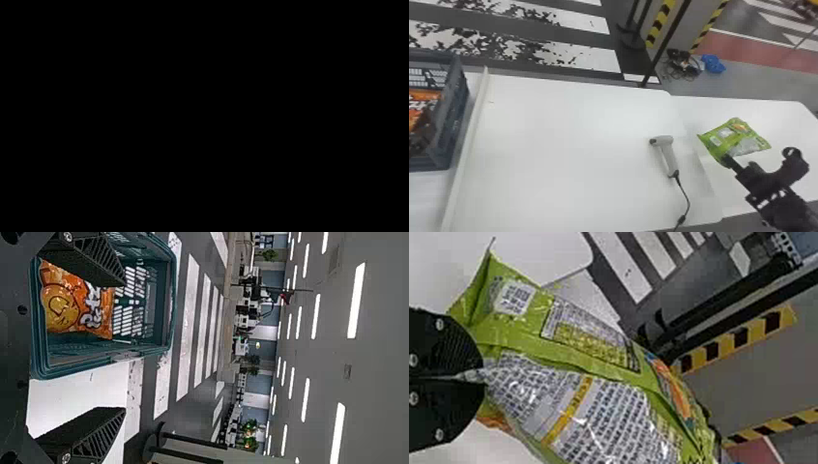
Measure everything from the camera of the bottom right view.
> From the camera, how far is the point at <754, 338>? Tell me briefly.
Somewhere near 2.1 m.
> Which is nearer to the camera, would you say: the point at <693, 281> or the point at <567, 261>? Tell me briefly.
The point at <567, 261>, by the look of it.
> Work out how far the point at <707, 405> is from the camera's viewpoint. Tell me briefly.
Maybe 2.4 m.
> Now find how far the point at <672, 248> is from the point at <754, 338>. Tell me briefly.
Best guess: 1.9 m.
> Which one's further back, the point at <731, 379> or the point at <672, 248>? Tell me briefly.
The point at <672, 248>, by depth.
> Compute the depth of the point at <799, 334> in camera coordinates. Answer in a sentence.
Its depth is about 2.0 m.
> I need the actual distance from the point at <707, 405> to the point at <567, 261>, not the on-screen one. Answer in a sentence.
I'd say 2.1 m.
